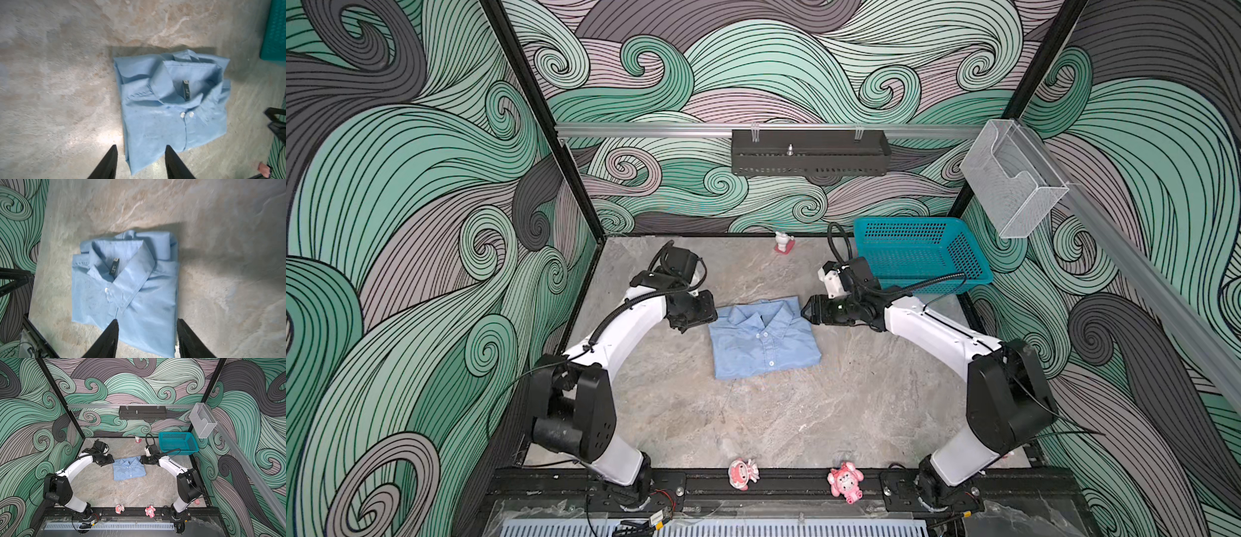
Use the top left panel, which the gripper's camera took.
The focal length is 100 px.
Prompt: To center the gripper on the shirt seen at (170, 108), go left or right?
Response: Right.

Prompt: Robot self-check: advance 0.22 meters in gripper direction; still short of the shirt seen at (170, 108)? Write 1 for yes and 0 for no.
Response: 0

